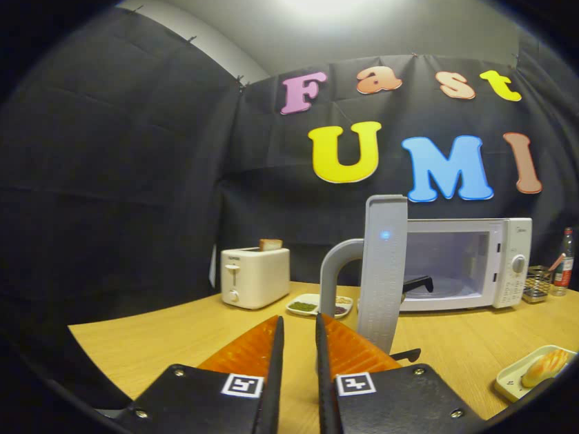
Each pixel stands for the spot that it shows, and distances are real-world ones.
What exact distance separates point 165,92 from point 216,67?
0.437 meters

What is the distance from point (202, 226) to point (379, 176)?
75.4 cm

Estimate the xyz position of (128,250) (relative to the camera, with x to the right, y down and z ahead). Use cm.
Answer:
(-56.6, 12.5, 63.3)

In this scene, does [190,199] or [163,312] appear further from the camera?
[190,199]

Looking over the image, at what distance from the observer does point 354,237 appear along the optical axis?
80.3 centimetres

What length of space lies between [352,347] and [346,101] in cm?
107.8

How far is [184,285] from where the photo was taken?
0.813 meters

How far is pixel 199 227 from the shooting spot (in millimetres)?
912

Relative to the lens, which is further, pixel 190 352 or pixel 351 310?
pixel 351 310

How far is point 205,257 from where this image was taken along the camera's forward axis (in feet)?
3.030

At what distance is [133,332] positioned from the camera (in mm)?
299

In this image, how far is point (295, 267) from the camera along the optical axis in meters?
0.883

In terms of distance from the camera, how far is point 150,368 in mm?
193

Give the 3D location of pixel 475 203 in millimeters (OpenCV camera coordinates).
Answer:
(659, -68, 603)

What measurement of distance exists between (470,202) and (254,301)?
794 millimetres

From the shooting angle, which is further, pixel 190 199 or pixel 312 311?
pixel 190 199

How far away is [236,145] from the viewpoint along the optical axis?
105.8cm
